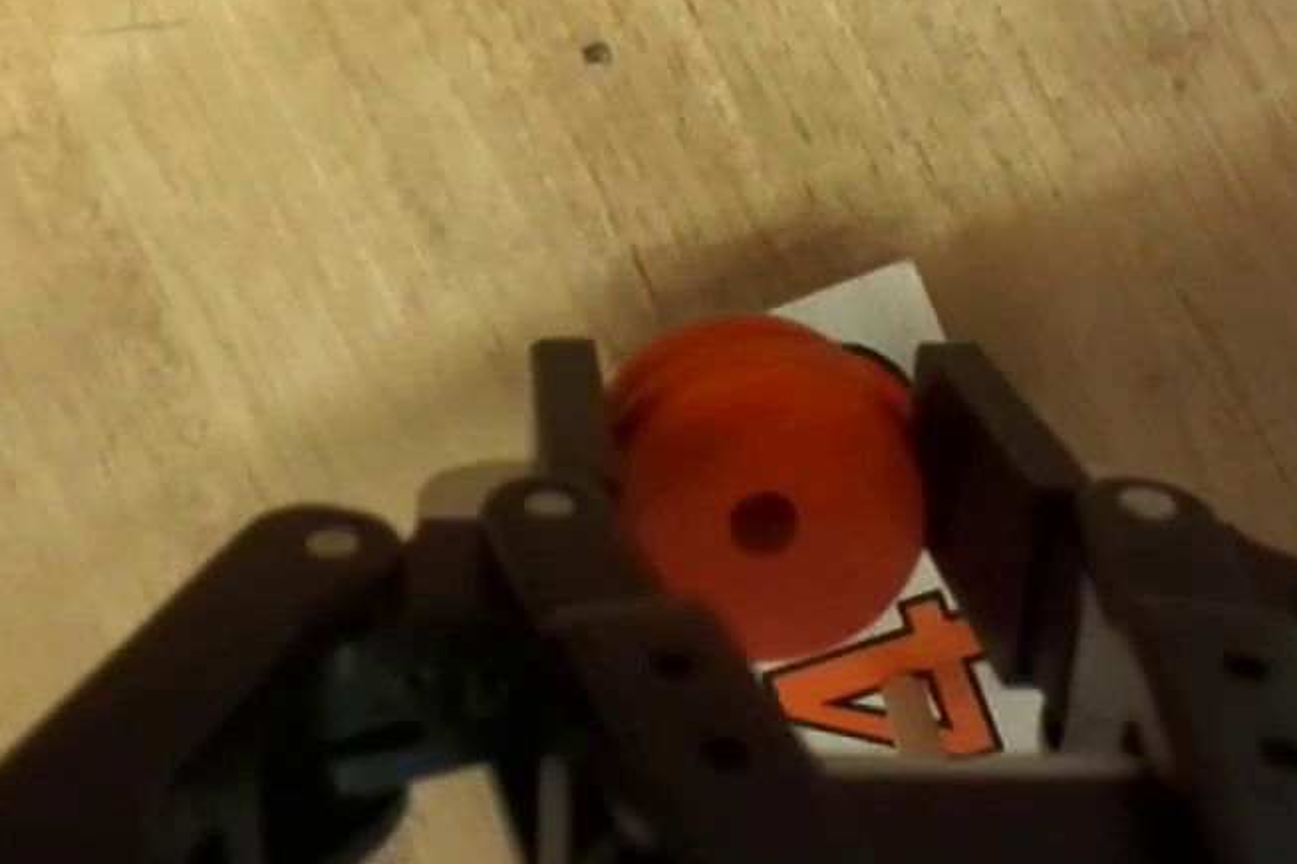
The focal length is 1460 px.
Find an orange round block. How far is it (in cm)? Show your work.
Pixel: (761, 414)
Endpoints: (749, 317), (791, 658)
Size in the image = sqrt((791 - 749)^2 + (658 - 317)^2) = 344 px
Physical size: about 3.8 cm
Depth = focal length * physical size / size in the image = 1460 * 3.8 / 344 = 16.1 cm
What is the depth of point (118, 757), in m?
0.09
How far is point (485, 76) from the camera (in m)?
0.25
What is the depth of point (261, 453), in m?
0.27
